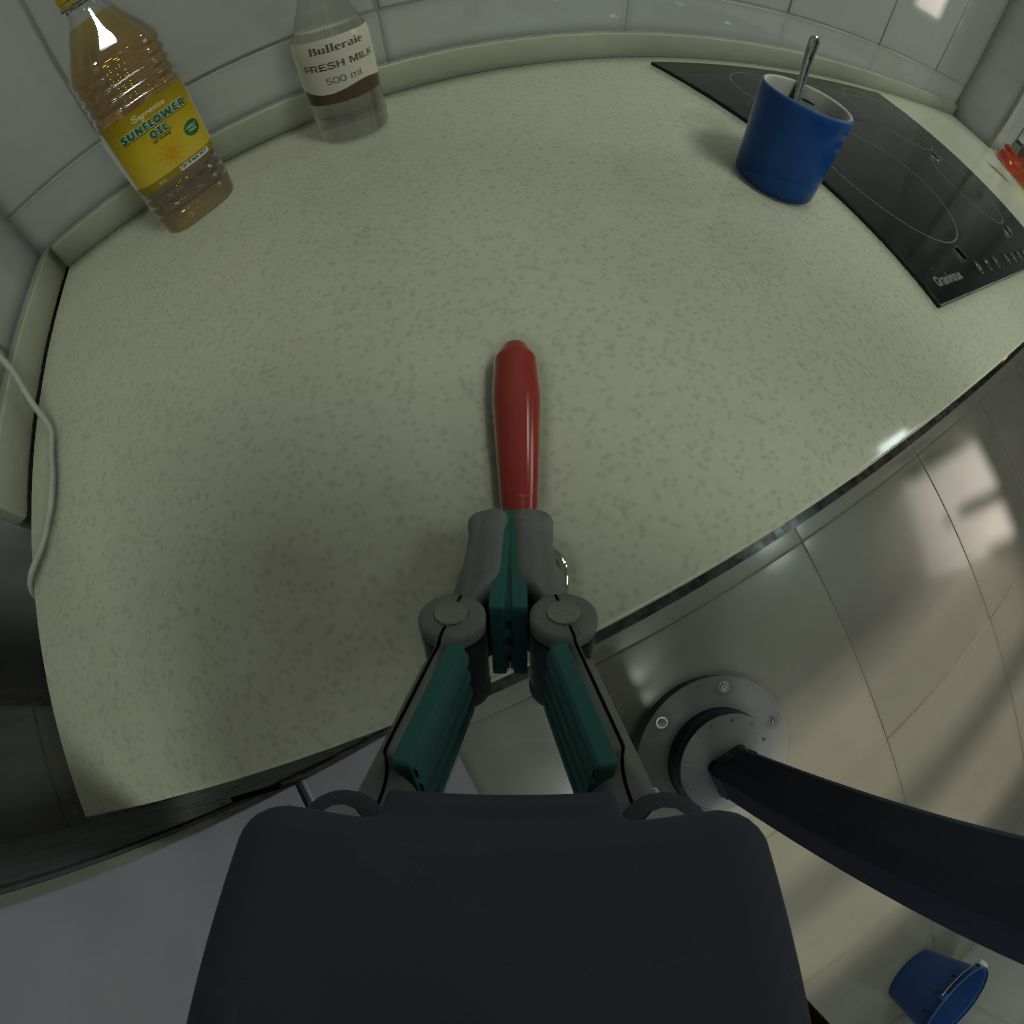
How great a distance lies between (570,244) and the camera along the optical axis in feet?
0.87

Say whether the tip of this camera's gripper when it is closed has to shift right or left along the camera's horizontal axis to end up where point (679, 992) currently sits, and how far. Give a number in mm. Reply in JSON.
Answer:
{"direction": "right", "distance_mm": 17}

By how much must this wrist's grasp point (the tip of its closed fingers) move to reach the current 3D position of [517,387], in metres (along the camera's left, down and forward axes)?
(-0.003, -0.073, 0.073)

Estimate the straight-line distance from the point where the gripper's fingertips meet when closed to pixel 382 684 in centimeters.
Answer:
10.1

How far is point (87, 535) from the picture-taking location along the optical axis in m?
0.22

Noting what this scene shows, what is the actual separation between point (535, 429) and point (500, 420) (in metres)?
0.02

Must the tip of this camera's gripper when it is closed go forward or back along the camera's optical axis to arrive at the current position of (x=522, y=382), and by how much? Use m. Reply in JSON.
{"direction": "forward", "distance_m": 0.074}

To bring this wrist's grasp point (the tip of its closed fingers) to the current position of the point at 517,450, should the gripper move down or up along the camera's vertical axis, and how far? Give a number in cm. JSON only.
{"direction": "up", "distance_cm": 4.3}

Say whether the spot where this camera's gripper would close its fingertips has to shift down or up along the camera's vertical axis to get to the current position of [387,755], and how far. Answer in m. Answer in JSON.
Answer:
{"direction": "down", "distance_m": 0.025}

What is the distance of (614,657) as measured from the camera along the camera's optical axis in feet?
3.12

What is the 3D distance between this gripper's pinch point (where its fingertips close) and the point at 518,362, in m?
0.12

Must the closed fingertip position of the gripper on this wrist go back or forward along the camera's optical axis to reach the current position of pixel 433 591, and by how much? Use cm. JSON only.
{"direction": "forward", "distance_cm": 7.0}

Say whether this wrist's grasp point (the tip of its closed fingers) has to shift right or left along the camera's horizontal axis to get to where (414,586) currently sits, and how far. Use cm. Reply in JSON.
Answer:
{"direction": "left", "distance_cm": 4.3}

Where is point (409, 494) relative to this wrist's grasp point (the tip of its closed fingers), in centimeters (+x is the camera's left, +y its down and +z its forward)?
(4.8, -2.5, 8.3)

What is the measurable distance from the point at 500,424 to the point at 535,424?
0.052 ft

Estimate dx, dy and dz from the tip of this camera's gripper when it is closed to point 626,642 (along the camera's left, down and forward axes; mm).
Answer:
(-246, 263, 825)

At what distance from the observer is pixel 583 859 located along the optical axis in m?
0.04

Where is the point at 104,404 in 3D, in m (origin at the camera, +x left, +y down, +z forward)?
(0.299, -0.079, 0.247)

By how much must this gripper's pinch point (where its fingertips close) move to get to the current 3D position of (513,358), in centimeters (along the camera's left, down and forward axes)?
(-0.1, -8.8, 7.7)

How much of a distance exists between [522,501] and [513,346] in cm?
7.7
